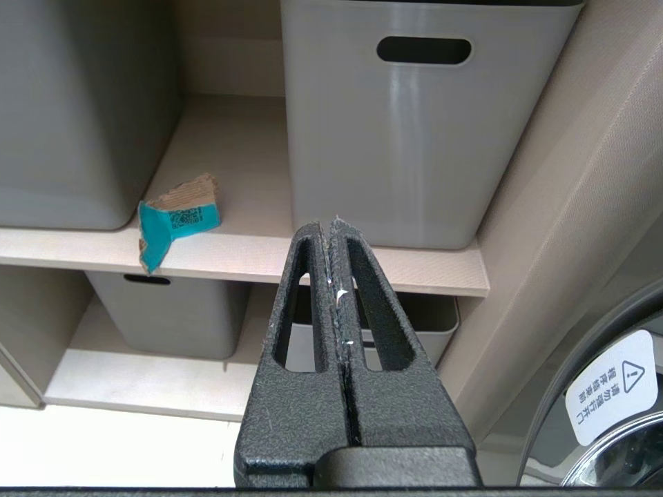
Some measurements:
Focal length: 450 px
* **can see the small teal paper scrap:** yes
